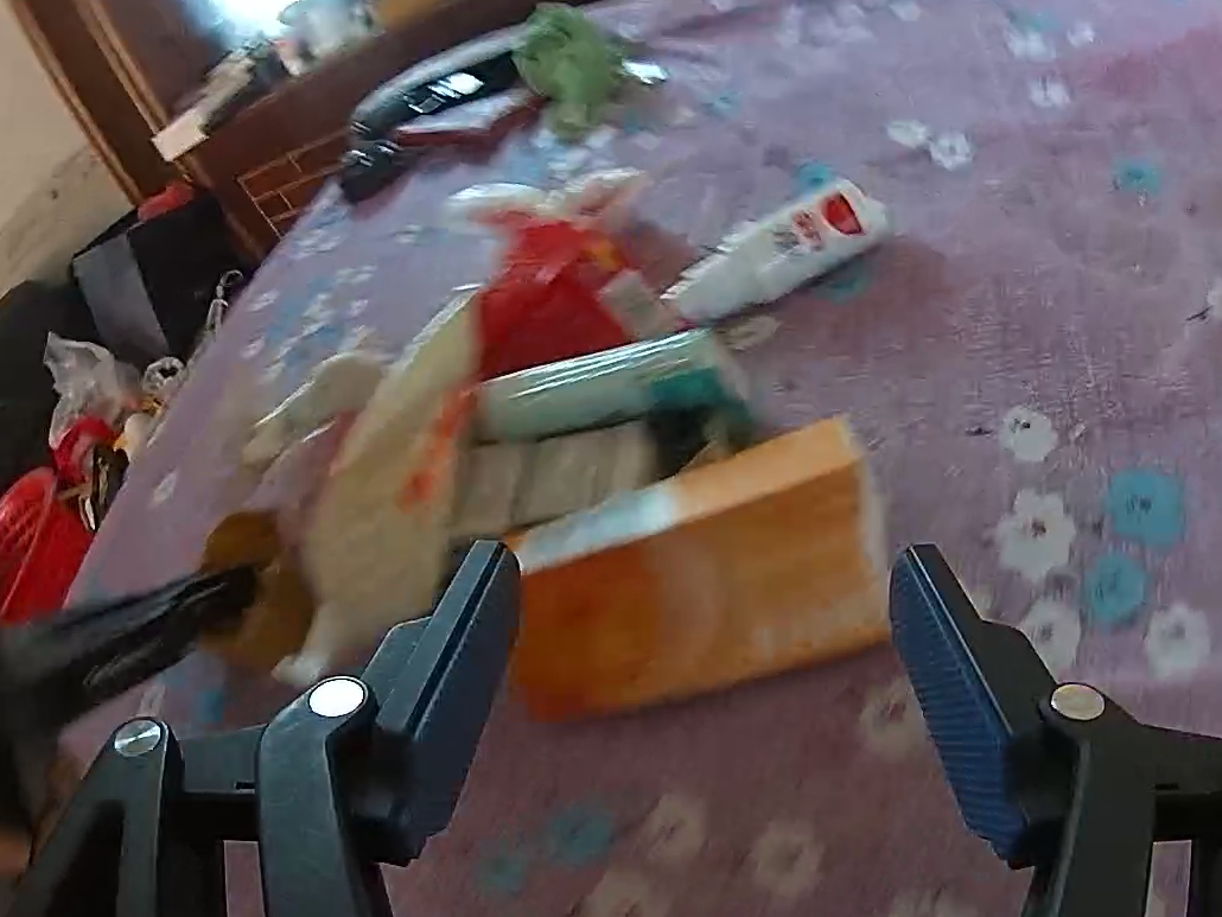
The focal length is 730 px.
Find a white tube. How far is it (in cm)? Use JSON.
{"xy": [789, 244], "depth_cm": 28.0}
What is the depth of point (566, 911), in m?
0.146
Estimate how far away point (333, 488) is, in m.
0.174
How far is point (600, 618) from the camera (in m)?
0.171
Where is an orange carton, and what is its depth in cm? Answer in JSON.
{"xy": [706, 591], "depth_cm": 17.0}
